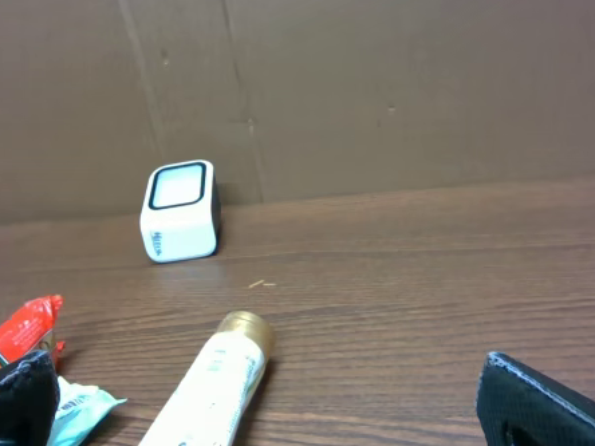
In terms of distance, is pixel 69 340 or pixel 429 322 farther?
pixel 69 340

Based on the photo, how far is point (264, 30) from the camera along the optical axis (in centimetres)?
55.1

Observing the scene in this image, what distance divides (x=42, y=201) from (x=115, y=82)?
0.280 meters

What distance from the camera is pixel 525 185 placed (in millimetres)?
575

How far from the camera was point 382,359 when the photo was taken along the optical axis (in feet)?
1.127

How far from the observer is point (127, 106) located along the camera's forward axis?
628 millimetres

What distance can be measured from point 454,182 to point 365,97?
17.0 cm

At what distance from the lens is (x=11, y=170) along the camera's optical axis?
0.717 metres

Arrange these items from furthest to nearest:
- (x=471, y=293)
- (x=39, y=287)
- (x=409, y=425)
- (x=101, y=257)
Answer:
(x=101, y=257) → (x=39, y=287) → (x=471, y=293) → (x=409, y=425)

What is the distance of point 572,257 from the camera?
1.395ft

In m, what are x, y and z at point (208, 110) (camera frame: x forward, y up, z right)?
(0.612, 0.161, -0.128)

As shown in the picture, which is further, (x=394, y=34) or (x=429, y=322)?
(x=394, y=34)

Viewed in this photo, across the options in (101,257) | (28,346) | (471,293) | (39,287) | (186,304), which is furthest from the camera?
(101,257)

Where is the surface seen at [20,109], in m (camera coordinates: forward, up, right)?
(0.658, 0.183, -0.443)

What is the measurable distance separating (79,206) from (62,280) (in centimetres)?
23.3

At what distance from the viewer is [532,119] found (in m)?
0.555

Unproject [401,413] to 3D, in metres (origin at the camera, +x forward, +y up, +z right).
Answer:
(0.299, -0.128, 0.069)

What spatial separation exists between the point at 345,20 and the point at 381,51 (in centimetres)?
5.8

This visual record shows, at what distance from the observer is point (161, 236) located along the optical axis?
0.513 metres

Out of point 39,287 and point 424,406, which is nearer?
point 424,406

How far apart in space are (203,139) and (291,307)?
12.84 inches

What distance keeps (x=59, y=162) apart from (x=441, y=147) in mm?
595

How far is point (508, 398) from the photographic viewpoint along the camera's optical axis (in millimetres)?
87
